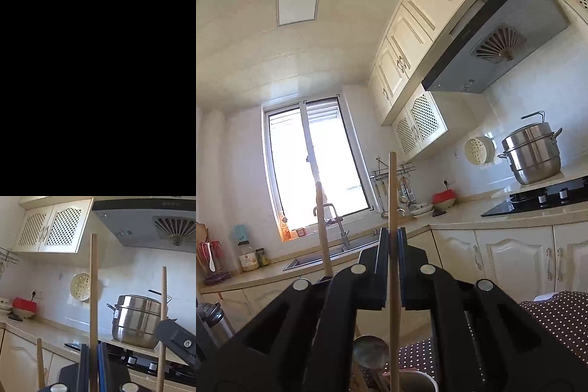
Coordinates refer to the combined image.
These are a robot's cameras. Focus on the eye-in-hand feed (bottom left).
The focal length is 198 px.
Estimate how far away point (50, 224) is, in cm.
148.9
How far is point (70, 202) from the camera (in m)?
1.423
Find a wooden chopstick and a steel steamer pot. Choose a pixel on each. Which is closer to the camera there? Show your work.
Wooden chopstick: at (93, 310), depth ≈ 15.1 cm
Steel steamer pot: at (137, 320), depth ≈ 95.2 cm
Comparison: 15.1 < 95.2
Answer: wooden chopstick
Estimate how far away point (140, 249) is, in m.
1.406
